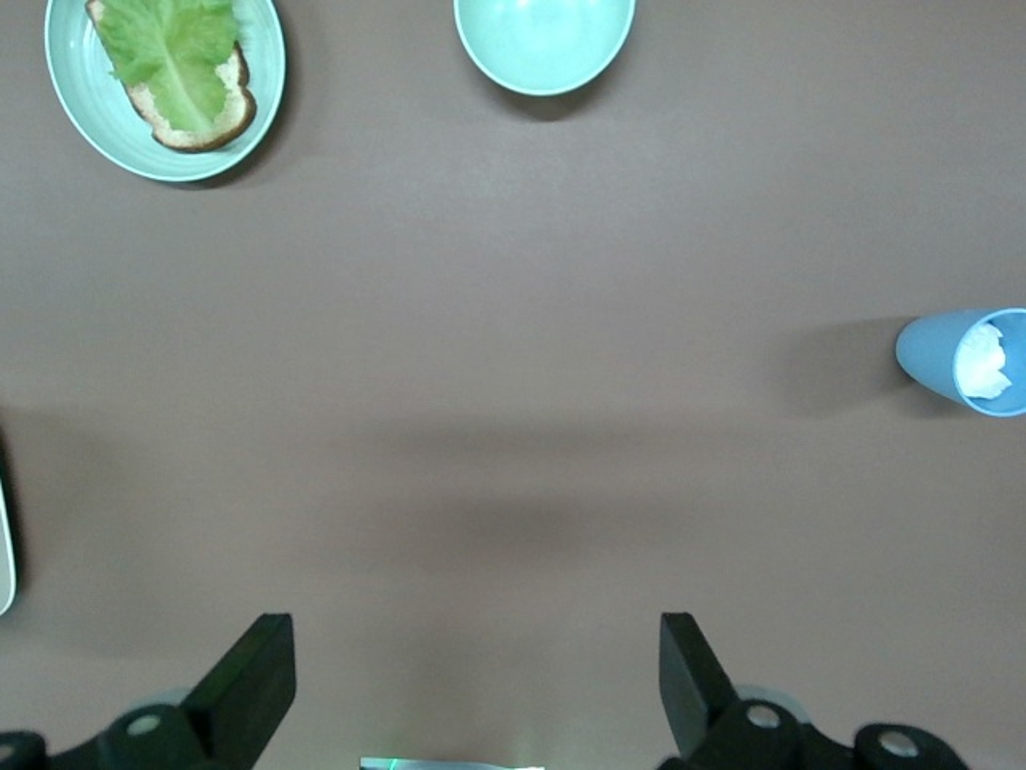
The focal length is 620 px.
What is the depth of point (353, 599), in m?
0.619
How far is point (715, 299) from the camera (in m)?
0.545
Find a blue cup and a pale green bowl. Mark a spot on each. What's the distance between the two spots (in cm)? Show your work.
Blue cup: at (927, 344), depth ≈ 48.9 cm
Pale green bowl: at (536, 47), depth ≈ 50.2 cm
Difference in the image plane ≈ 39.3 cm
Depth difference = 50.2 - 48.9 = 1.3 cm
Total distance = sqrt(difference in the image plane^2 + depth difference^2) = sqrt(39.3^2 + 1.3^2) = 39.3 cm
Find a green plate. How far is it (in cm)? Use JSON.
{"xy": [93, 100], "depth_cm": 52.5}
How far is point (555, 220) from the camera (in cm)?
53.9
